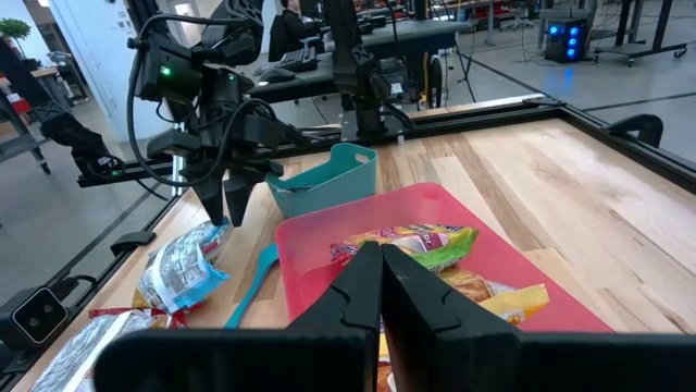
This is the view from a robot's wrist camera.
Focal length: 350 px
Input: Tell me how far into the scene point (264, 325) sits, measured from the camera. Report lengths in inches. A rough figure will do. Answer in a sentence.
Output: The estimated depth of point (264, 325) from the camera is 14 inches.
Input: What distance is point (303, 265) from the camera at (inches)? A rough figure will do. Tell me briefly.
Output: By my estimate, point (303, 265) is 16 inches from the camera.
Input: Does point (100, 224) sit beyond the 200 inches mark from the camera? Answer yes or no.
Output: no
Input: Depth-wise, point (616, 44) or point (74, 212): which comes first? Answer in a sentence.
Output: Of point (616, 44) and point (74, 212), the one in front from the camera's view is point (74, 212).
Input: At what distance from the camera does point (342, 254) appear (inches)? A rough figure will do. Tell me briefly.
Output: The range from the camera to point (342, 254) is 14 inches.
